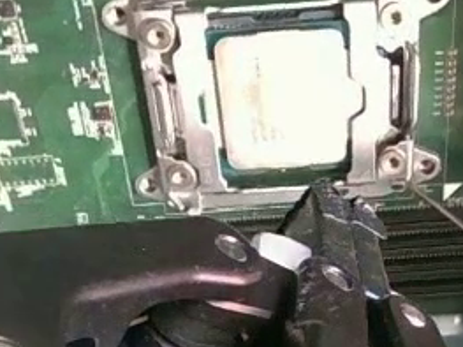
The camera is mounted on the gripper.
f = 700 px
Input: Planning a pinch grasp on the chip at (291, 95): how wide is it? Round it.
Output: About 4 centimetres
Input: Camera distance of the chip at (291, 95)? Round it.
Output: About 21 centimetres
